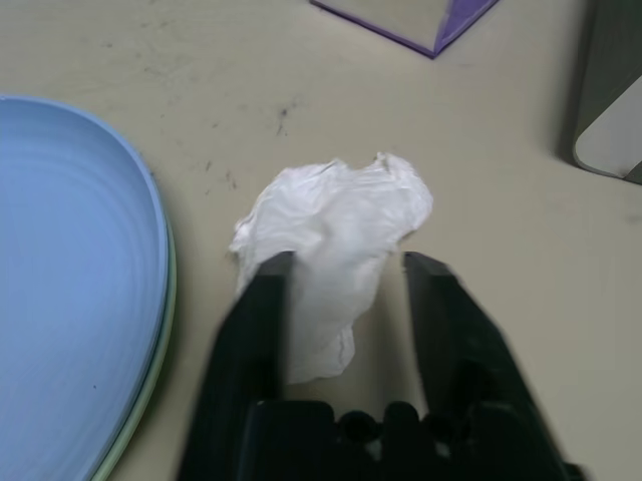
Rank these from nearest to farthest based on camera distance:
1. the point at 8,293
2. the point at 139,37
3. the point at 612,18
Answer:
1. the point at 8,293
2. the point at 612,18
3. the point at 139,37

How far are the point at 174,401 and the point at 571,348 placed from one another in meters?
0.142

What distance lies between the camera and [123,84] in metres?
0.225

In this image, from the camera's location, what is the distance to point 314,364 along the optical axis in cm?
12.9

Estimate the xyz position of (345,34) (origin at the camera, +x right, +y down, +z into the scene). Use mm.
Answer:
(14, -123, 237)

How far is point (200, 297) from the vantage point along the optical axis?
6.14 inches

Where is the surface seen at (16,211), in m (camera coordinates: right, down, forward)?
(-0.130, -0.011, 0.165)

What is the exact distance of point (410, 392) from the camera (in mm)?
134

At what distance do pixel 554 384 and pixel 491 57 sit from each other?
17.5 cm

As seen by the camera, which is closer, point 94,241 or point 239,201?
point 94,241

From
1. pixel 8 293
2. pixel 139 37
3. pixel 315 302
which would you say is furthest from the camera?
pixel 139 37

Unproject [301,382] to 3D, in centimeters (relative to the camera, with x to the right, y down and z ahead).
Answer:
(-0.7, 4.8, 13.0)

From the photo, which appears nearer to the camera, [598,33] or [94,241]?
[94,241]

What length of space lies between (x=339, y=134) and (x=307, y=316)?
0.104m

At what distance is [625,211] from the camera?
0.165 metres

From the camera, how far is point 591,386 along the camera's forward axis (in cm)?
13.2

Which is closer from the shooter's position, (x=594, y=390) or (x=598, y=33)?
(x=594, y=390)

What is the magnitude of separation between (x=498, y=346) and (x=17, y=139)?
0.661 feet

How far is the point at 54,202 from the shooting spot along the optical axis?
0.537ft

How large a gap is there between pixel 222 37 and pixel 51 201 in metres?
0.144

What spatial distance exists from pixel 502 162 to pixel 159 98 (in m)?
0.182

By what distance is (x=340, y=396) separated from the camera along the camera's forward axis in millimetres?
133

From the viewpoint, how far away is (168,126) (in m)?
0.206
